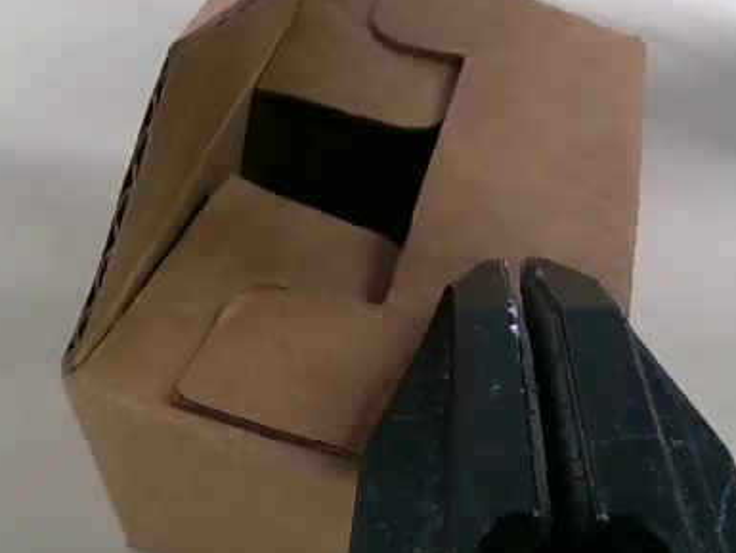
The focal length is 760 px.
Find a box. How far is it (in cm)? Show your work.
Position in the image: (364, 131)
Edges: (100, 471), (544, 4)
Size in the image = √((544 - 100)² + (471 - 4)²) = 644 px
Actual size ≈ 10.6 cm
Distance from the camera = focal length · actual size / size in the image = 760 · 10.6 / 644 = 12.5 cm
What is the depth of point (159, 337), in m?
0.09
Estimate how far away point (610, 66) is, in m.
0.14
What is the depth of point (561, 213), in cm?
11.5
